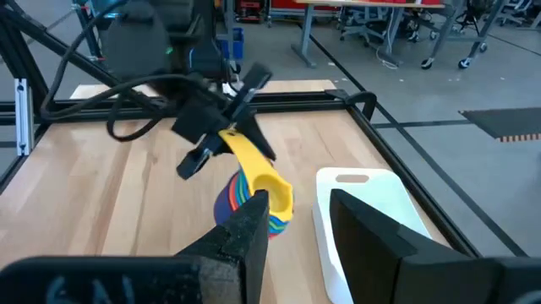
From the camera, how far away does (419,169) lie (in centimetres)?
189.4

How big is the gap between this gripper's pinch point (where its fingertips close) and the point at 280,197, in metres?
0.210

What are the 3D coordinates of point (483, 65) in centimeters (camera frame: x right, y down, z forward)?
(277.6, -115.7, 356.4)

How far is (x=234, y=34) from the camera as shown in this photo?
10.343 ft

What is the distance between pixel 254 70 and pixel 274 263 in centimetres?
27.0

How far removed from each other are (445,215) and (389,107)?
2.270m

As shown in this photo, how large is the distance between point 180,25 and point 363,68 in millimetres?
3180

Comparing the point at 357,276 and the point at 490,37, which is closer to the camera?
the point at 357,276

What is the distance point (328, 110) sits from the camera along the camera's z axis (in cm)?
74.0

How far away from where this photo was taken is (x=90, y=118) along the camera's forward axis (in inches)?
24.27

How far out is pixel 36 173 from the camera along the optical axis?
488 mm

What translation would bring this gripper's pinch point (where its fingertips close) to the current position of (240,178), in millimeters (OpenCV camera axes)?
(-46, 10, 200)

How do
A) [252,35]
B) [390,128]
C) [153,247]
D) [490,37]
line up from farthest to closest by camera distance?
[490,37]
[252,35]
[390,128]
[153,247]

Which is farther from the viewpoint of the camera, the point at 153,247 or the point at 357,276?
the point at 153,247

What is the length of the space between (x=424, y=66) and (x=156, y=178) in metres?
3.656

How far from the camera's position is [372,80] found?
115.36 inches

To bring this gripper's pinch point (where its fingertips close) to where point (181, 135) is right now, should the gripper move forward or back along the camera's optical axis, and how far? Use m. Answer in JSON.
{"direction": "forward", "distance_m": 0.190}

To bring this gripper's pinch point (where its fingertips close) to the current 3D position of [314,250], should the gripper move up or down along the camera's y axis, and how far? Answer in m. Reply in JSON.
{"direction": "down", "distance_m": 0.130}

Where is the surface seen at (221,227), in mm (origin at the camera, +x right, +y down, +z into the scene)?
(-13, 20, 72)

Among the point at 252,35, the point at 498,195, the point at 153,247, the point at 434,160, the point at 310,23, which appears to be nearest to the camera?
the point at 153,247

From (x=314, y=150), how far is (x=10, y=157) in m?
0.598

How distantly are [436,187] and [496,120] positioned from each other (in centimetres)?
133.4

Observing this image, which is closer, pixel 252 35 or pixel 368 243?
pixel 368 243

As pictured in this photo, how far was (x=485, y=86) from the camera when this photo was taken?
120.14 inches

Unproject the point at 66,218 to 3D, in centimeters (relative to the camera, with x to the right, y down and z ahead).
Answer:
(-32.2, 10.2, 42.3)

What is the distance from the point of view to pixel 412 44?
3.980 m

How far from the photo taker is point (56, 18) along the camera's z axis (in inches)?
132.37
